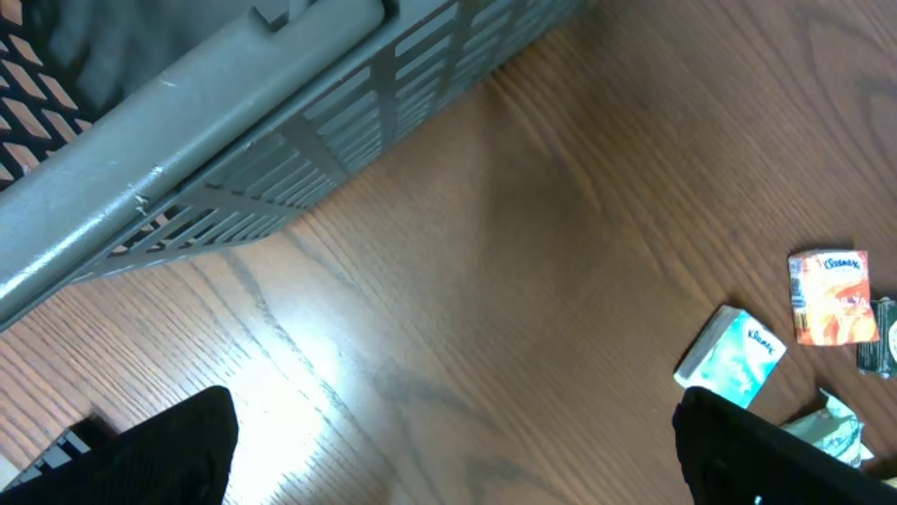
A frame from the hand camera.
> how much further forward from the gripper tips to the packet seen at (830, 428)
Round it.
Roughly 0.19 m.
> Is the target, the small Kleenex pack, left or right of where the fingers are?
Right.
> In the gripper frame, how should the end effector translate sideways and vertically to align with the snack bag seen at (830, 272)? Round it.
Right by 0.30 m, then down by 0.10 m.
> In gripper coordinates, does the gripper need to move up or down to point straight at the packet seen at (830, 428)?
Down.
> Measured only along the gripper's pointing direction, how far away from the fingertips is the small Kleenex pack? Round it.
Roughly 0.21 m.
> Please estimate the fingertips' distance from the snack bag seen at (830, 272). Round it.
Roughly 0.39 m.
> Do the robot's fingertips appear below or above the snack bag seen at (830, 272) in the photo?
Below.
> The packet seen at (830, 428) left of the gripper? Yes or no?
No.
